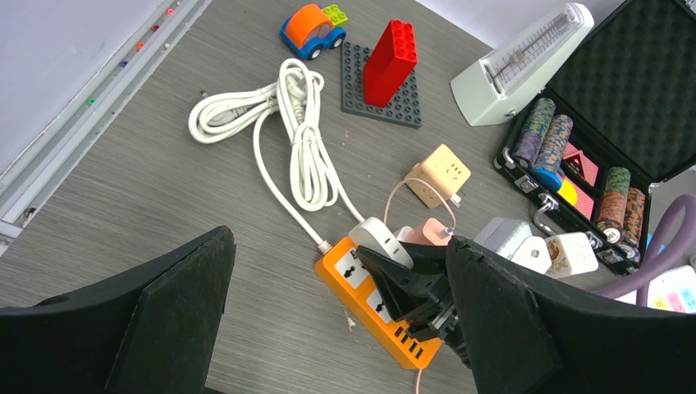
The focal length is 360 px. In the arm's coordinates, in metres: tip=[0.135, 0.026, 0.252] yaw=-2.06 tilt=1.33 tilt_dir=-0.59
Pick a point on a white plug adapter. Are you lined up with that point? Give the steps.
White plug adapter: at (370, 235)
Going straight down, the gripper lands at: (253, 312)
Error right in the picture: about 0.087 m
Error up in the picture: about 0.061 m
Picture right, in the arm's axes = (cos(yaw), sin(yaw)) = (cos(-2.06), sin(-2.06)) = (-0.470, -0.883)
Picture up, in the arm's axes = (-sin(yaw), cos(yaw)) = (0.883, -0.470)
Move = error right * picture right + error up * picture up = 0.087 * (-0.470, -0.883) + 0.061 * (0.883, -0.470) = (0.013, -0.105) m
Goal = tip + move = (0.135, 0.026) + (0.013, -0.105) = (0.148, -0.079) m
Distance to move = sqrt(0.013^2 + (-0.105)^2) = 0.106 m
Lined up (within 0.02 m)? 0.106 >= 0.02, so no
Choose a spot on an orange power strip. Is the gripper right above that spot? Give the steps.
Orange power strip: at (341, 272)
Going straight down, the gripper lands at: (253, 312)
Error right in the picture: about 0.084 m
Error up in the picture: about 0.041 m
Picture right, in the arm's axes = (cos(yaw), sin(yaw)) = (cos(-2.06), sin(-2.06)) = (-0.470, -0.883)
Picture up, in the arm's axes = (-sin(yaw), cos(yaw)) = (0.883, -0.470)
Move = error right * picture right + error up * picture up = 0.084 * (-0.470, -0.883) + 0.041 * (0.883, -0.470) = (-0.003, -0.093) m
Goal = tip + move = (0.135, 0.026) + (-0.003, -0.093) = (0.132, -0.067) m
Distance to move = sqrt((-0.003)^2 + (-0.093)^2) = 0.093 m
Lined up (within 0.02 m)? 0.093 >= 0.02, so no
